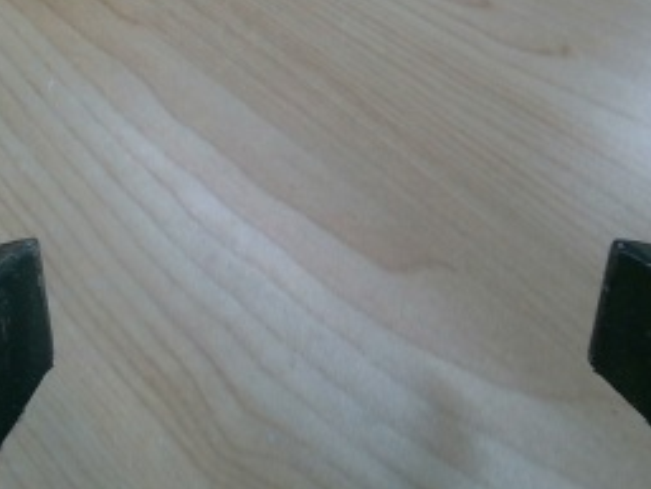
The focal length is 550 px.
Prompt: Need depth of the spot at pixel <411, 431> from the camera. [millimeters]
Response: From the lens, the spot at pixel <411, 431> is about 137 millimeters away.

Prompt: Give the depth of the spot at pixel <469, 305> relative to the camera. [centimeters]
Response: From the viewpoint of this photo, the spot at pixel <469, 305> is 15.2 centimeters away.

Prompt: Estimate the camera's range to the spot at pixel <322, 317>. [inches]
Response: The z-distance from the camera to the spot at pixel <322, 317> is 5.8 inches.

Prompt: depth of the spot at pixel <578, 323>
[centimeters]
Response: The spot at pixel <578, 323> lies at roughly 15.3 centimeters from the camera.

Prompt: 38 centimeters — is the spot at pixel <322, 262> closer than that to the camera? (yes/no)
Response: Yes

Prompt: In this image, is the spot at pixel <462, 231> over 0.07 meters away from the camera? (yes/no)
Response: Yes

